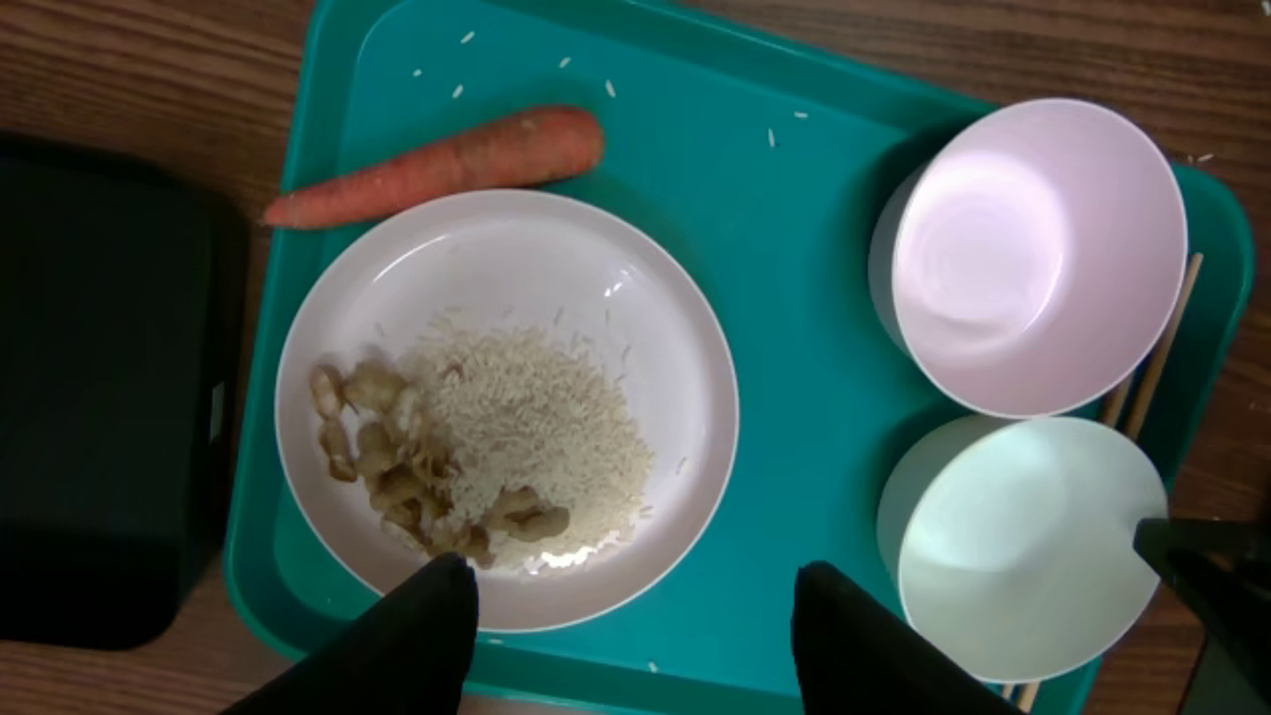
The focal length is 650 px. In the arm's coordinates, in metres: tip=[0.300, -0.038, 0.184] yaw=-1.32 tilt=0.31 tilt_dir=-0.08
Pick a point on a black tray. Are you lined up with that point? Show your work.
Black tray: at (100, 398)
Going straight down, the gripper lands at: (591, 369)
Error right in the picture ~ -0.202 m
Error up in the picture ~ -0.011 m
Picture right, in the arm's axes = (cos(yaw), sin(yaw)) = (cos(-1.32), sin(-1.32)) = (0.248, -0.969)
Picture up, in the arm's axes = (-sin(yaw), cos(yaw)) = (0.969, 0.248)
Move = error right * picture right + error up * picture up = -0.202 * (0.248, -0.969) + (-0.011) * (0.969, 0.248) = (-0.061, 0.193) m
Goal = tip + move = (0.300, -0.038) + (-0.061, 0.193) = (0.239, 0.155) m
Distance to move = sqrt((-0.061)**2 + 0.193**2) = 0.202 m
Lined up (within 0.02 m)? 0.202 >= 0.02, so no
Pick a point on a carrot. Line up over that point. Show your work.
Carrot: at (441, 163)
Going straight down, the gripper lands at: (591, 369)
Error right in the picture ~ -0.055 m
Error up in the picture ~ 0.080 m
Picture right, in the arm's axes = (cos(yaw), sin(yaw)) = (cos(-1.32), sin(-1.32)) = (0.248, -0.969)
Picture up, in the arm's axes = (-sin(yaw), cos(yaw)) = (0.969, 0.248)
Move = error right * picture right + error up * picture up = -0.055 * (0.248, -0.969) + 0.080 * (0.969, 0.248) = (0.064, 0.073) m
Goal = tip + move = (0.300, -0.038) + (0.064, 0.073) = (0.364, 0.035) m
Distance to move = sqrt(0.064**2 + 0.073**2) = 0.097 m
Lined up before moving (within 0.02 m)? 0.097 >= 0.02, so no
